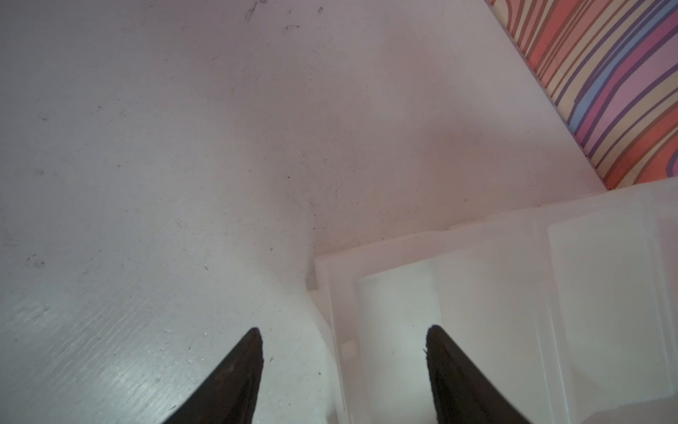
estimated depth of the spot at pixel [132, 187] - 142 mm
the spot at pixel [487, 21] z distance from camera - 248 mm
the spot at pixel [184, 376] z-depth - 144 mm
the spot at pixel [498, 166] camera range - 237 mm
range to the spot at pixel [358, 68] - 195 mm
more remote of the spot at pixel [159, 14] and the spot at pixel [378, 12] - The spot at pixel [378, 12]
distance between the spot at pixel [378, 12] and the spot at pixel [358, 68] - 54 mm
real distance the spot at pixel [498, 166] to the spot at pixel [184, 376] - 301 mm
